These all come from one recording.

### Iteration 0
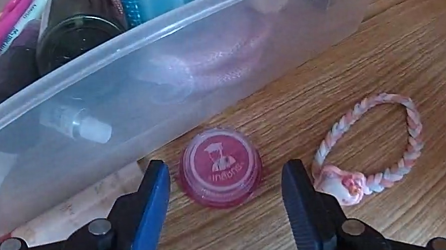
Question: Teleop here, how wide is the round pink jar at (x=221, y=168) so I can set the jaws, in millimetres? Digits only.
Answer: 34


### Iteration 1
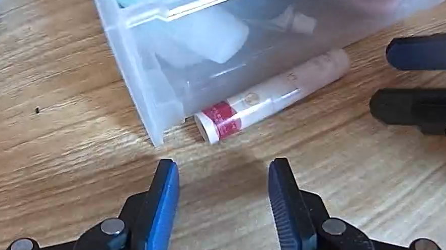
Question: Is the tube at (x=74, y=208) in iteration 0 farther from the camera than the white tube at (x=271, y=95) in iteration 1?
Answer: no

